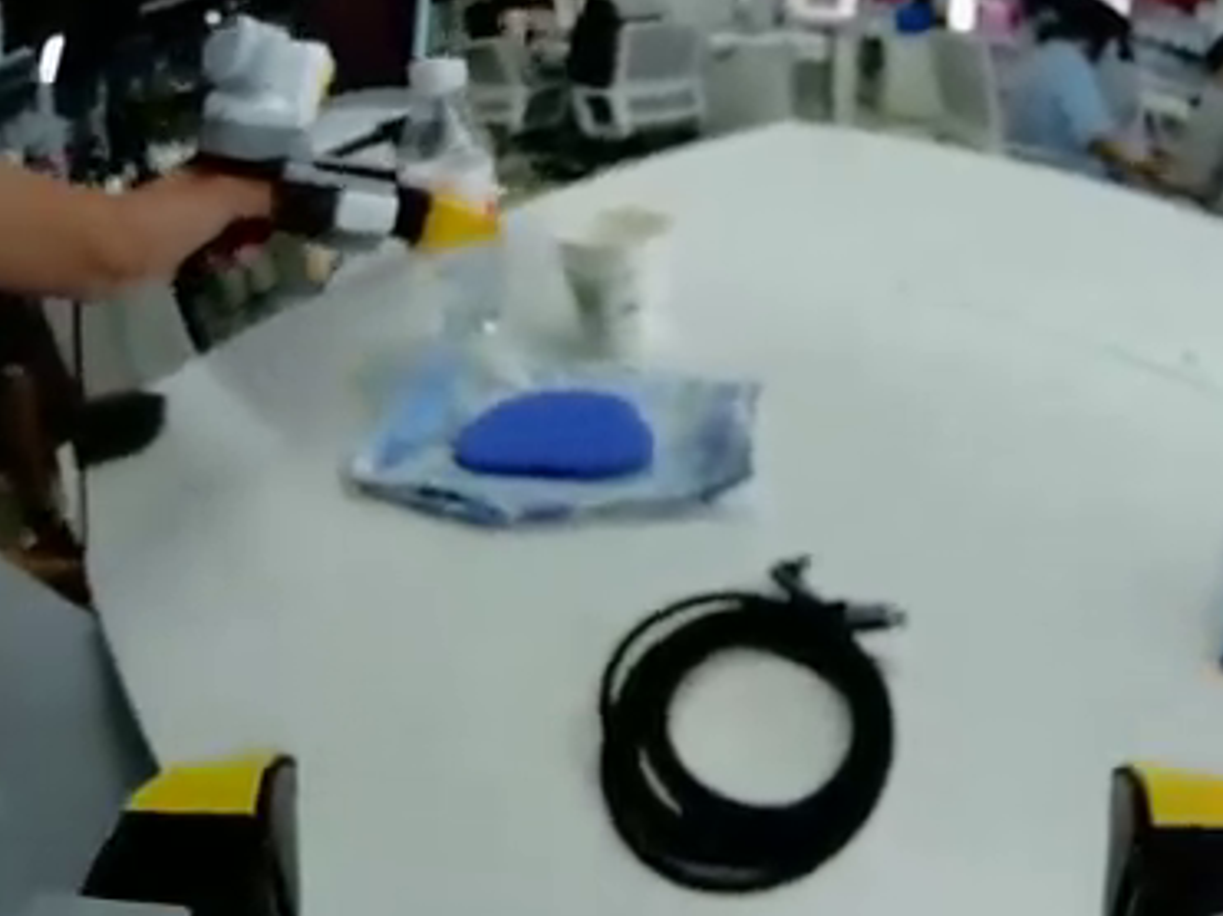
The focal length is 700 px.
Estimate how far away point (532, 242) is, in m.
0.65
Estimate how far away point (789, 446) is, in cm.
36.6
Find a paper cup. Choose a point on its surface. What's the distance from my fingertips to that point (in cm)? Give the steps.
Where the fingertips would meet: at (749, 746), depth ≈ 12.8 cm
Paper cup: at (611, 255), depth ≈ 40.0 cm
Ahead = object depth − fingertip depth = 40.0 − 12.8 = 27.2 cm
Right of the fingertips ≈ -5.8 cm
Down from the fingertips ≈ -17.8 cm
Straight-line distance = √(ahead² + right² + down²) = √(27.2² + (-5.8)² + (-17.8)²) = 33.0 cm
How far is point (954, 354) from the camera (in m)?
0.44
